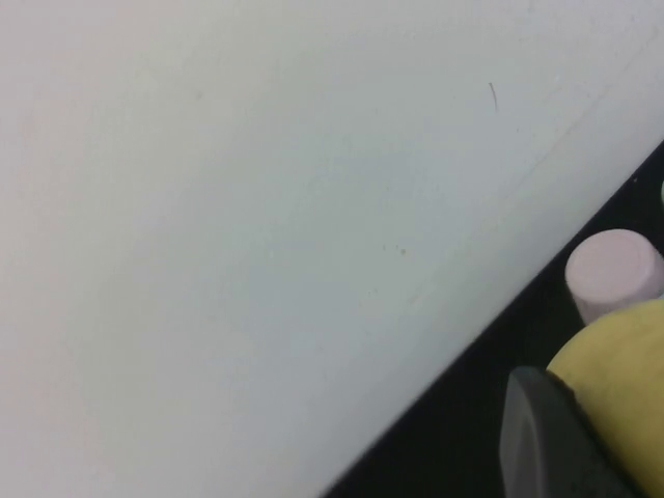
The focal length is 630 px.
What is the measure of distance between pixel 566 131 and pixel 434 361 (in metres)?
0.25

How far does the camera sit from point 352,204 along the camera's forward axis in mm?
509

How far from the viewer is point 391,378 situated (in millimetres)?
615

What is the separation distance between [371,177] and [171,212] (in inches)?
6.30

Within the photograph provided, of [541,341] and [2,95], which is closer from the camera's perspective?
[2,95]

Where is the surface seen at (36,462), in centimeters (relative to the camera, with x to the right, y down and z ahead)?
(-22.7, 15.8, 48.6)

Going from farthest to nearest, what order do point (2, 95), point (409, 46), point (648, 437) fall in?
point (409, 46)
point (2, 95)
point (648, 437)

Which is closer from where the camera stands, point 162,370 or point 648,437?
point 648,437

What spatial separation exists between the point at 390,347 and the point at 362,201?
0.520 ft

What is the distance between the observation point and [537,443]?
8.8 centimetres

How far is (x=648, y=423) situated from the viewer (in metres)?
0.10

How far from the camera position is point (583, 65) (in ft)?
1.82

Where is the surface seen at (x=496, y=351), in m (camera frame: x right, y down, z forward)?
(0.158, 0.094, 0.617)

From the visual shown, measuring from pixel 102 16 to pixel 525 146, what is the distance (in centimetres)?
36.3

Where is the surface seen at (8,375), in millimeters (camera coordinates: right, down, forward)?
(-227, 84, 443)

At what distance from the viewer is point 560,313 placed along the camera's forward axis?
0.60 meters

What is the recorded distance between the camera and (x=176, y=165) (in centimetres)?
43.4

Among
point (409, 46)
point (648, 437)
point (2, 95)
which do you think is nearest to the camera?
point (648, 437)

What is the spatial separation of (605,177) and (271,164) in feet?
1.15

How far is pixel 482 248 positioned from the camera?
0.59 metres

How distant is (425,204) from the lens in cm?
54.2

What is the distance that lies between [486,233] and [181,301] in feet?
0.94

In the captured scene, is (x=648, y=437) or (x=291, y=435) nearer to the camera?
(x=648, y=437)
